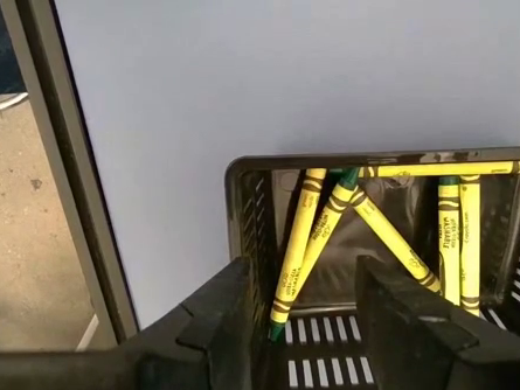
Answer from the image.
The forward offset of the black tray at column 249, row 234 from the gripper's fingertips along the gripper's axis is 1.5 inches.
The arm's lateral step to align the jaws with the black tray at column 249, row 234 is 0.8 inches to the left.
